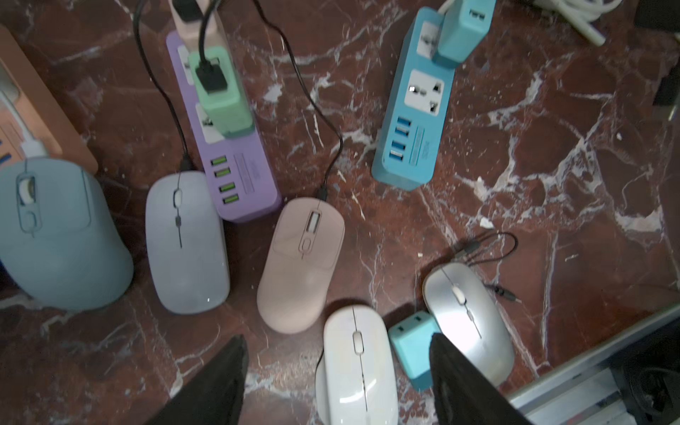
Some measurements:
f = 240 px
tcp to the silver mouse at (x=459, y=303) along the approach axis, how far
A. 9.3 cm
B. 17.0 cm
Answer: A. 9.3 cm
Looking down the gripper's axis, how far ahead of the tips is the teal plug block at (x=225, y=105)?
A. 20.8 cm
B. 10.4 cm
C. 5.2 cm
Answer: B. 10.4 cm
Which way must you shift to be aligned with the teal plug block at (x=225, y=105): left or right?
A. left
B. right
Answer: A. left
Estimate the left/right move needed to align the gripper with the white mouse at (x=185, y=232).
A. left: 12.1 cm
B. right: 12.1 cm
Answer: A. left: 12.1 cm
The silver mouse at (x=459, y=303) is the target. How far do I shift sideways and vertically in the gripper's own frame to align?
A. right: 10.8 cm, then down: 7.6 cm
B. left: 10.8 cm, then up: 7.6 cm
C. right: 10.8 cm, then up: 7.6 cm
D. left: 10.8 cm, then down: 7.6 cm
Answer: A. right: 10.8 cm, then down: 7.6 cm
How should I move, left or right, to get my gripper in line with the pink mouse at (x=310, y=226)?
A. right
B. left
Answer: B. left
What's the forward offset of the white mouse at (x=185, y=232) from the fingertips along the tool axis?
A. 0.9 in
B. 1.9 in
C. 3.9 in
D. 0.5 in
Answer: C. 3.9 in
